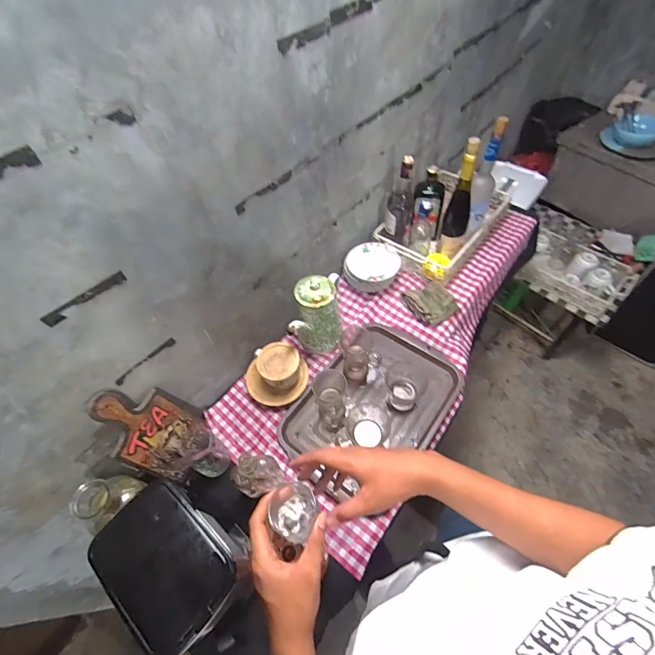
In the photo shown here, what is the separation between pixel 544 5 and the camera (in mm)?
1202

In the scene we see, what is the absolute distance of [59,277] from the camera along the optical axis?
1.509 ft

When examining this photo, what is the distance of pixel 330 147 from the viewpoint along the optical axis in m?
0.742

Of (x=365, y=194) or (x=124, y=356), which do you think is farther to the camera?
(x=365, y=194)

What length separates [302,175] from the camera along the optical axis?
0.714 m

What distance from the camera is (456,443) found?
4.946 feet

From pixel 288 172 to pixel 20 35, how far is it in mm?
419

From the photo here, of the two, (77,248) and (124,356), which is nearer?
(77,248)

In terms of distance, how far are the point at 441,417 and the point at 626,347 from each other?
1.543 meters

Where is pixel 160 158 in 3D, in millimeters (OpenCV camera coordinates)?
(-236, -239, 480)

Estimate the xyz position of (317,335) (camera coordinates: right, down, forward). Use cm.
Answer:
(-2.5, 2.0, 86.8)

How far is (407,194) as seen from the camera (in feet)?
3.048

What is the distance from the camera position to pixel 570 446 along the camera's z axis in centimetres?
148.6

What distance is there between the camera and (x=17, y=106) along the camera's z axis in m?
0.350

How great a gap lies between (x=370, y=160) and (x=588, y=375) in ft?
5.174

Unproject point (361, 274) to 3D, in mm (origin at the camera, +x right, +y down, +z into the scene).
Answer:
(97, -150, 965)

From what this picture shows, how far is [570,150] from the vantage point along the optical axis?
1658 millimetres

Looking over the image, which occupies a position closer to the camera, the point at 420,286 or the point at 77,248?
the point at 77,248

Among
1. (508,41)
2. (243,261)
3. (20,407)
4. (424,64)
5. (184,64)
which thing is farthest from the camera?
(508,41)

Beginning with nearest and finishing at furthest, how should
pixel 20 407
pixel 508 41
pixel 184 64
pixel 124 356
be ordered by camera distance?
pixel 184 64 → pixel 20 407 → pixel 124 356 → pixel 508 41

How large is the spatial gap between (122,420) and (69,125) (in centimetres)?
48.4

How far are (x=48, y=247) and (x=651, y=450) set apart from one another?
7.015ft

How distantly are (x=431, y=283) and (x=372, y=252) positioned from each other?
0.644ft
